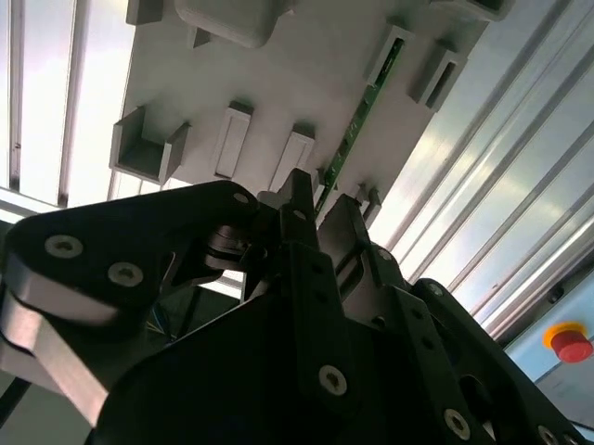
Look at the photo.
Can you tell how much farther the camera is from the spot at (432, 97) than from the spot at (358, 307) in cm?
approximately 12.2 cm

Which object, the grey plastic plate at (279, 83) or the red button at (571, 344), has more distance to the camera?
the red button

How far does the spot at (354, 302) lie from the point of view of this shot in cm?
approximately 11.7 cm

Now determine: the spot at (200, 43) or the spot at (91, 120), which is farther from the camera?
the spot at (91, 120)

